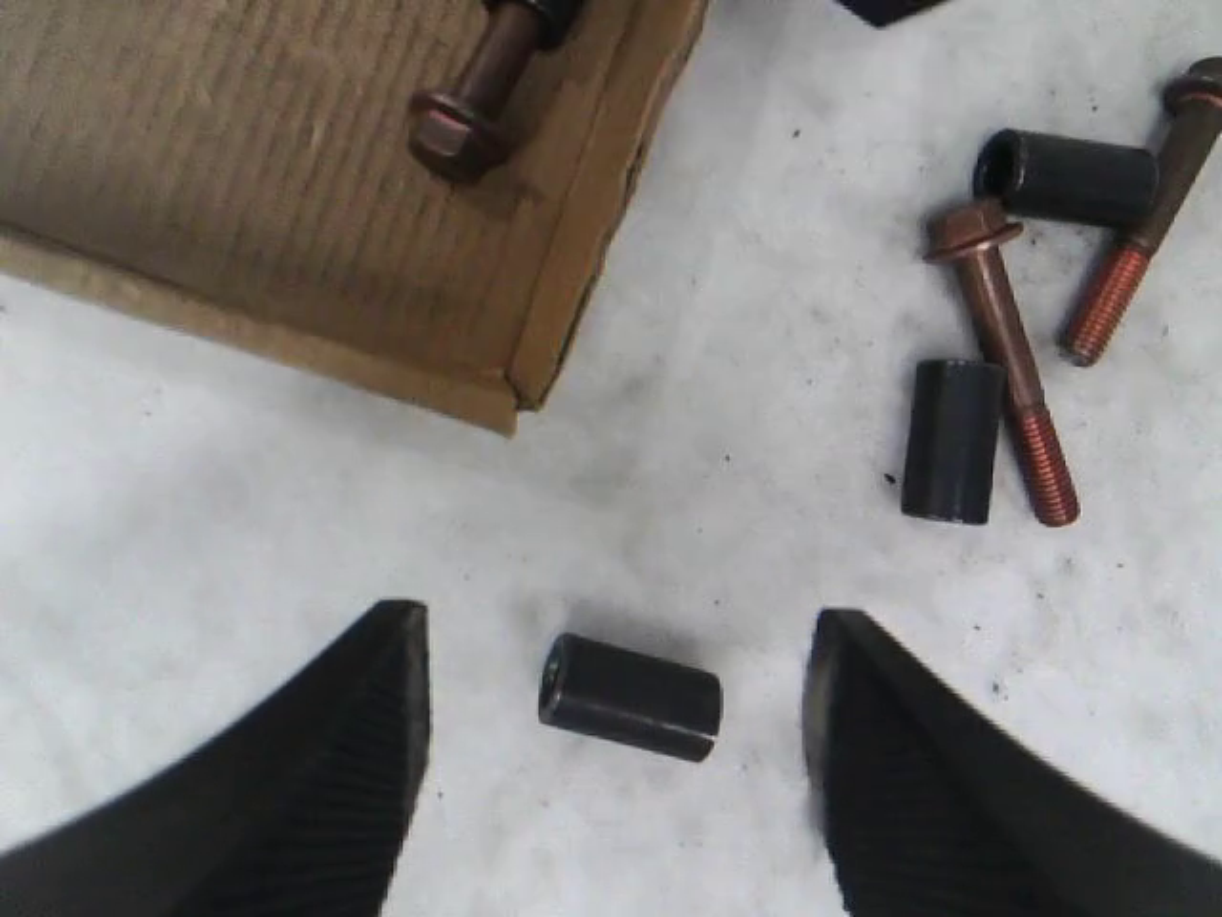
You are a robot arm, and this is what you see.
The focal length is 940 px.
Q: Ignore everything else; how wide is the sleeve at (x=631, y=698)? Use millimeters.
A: around 17 mm
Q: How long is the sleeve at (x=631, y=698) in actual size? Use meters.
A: around 0.035 m
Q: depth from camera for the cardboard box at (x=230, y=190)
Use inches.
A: around 6.8 in
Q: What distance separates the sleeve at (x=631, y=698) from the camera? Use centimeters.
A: around 17.7 cm
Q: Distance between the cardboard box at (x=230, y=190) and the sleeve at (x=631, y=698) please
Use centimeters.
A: around 12.0 cm
